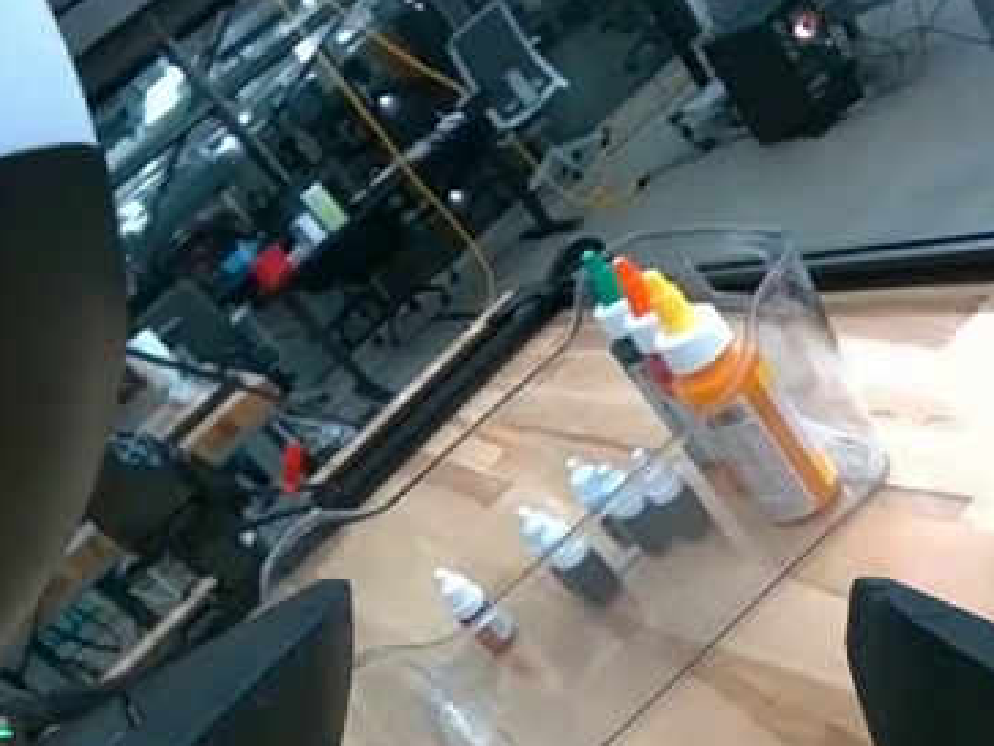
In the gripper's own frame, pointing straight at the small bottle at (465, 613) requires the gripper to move down.
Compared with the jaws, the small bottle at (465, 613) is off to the left.
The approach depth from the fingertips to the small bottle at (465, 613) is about 11.3 inches.
